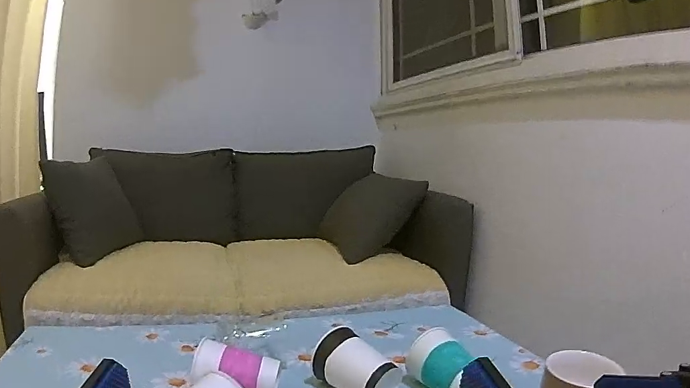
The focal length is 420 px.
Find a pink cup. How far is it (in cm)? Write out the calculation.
Position in the image: (256, 372)
Endpoints: (193, 358), (277, 385)
Apparent size = √((277 - 193)² + (385 - 358)²) = 88 px
Actual size ≈ 9.6 cm
Distance from the camera = focal length · actual size / apparent size = 420 · 9.6 / 88 = 45.8 cm
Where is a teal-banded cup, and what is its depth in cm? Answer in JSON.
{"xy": [438, 360], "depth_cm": 45.6}
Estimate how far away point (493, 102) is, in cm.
102.4
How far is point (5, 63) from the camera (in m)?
1.117
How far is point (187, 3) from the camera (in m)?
1.480
